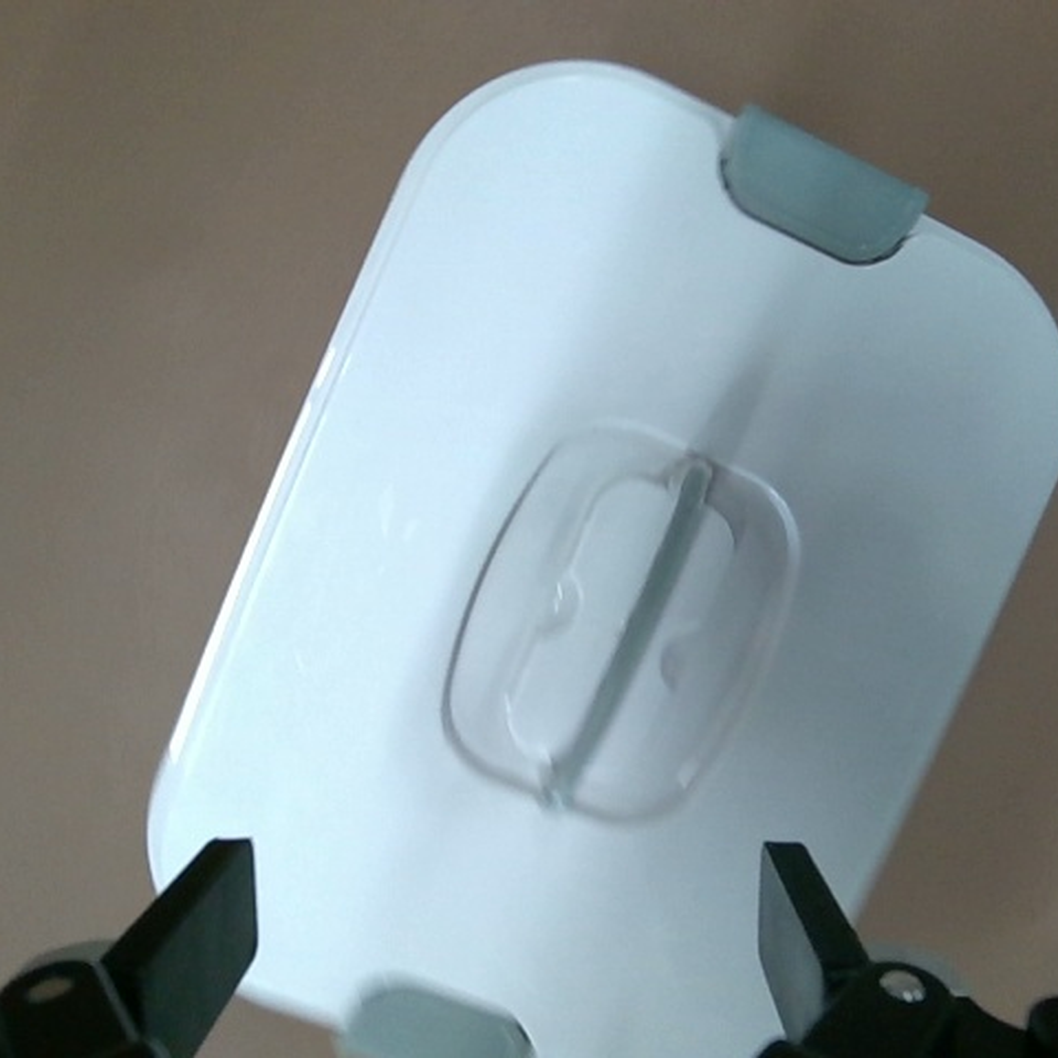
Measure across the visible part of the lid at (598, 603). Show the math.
Real span ~ 23.5 cm
Edge pixels: (280, 467), (934, 747)
Span in pixels = sqrt((934 - 280)**2 + (747 - 467)**2) = 711 px
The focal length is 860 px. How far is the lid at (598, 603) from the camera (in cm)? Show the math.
Distance from the camera = focal length * real span / span in pixels = 860 * 23.5 / 711 = 28.4 cm
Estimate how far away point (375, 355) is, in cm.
25.9
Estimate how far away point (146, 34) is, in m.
0.254
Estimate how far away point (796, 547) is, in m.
0.277
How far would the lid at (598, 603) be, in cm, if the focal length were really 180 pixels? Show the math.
Distance from the camera = focal length * real span / span in pixels = 180 * 23.5 / 711 = 5.9 cm
